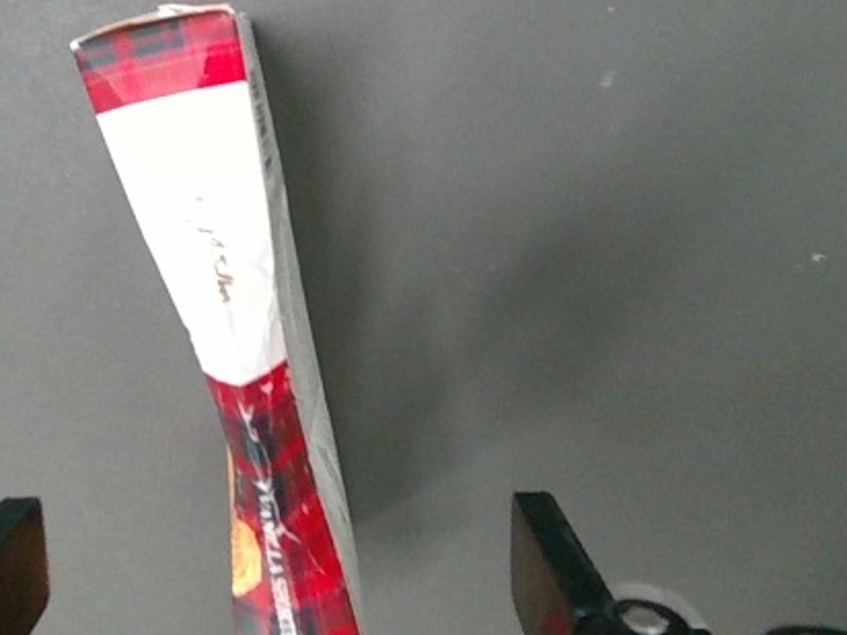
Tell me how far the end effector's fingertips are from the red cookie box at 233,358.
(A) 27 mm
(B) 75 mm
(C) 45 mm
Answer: (C) 45 mm
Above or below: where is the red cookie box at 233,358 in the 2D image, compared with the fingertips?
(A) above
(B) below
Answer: (A) above
